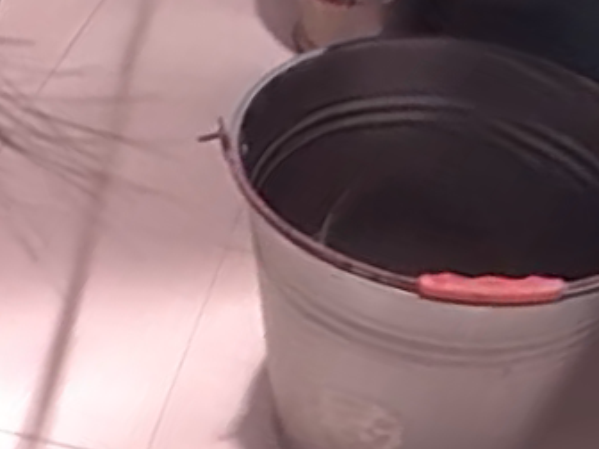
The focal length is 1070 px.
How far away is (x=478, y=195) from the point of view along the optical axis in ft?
2.941

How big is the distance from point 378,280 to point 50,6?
736mm

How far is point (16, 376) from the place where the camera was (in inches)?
38.65

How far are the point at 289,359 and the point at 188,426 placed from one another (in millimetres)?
188

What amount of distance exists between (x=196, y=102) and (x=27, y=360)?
0.488 m

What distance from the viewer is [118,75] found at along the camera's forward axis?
1.397 m

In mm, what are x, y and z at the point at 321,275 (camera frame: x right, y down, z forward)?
(15, 33, 705)

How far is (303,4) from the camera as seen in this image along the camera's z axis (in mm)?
1384

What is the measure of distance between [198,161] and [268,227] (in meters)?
0.549

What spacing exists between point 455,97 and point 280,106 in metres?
0.152

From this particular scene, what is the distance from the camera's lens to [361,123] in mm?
921

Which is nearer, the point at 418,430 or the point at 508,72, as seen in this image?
the point at 418,430

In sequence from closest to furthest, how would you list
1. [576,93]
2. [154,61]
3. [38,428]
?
[576,93]
[38,428]
[154,61]

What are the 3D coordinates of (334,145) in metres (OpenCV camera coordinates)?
(0.030, -0.069, 0.934)

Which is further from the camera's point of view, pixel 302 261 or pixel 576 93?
pixel 576 93

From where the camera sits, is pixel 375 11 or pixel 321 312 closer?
pixel 321 312

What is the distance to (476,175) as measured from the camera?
898 mm

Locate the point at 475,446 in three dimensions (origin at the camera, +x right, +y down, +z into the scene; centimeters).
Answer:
(12.8, 16.2, 78.3)

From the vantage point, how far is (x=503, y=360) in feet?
2.340

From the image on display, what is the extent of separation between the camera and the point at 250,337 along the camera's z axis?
1.020 m

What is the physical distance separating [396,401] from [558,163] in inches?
9.67

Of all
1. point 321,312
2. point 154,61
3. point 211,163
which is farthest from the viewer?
point 154,61

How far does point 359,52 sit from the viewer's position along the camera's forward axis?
2.902 feet
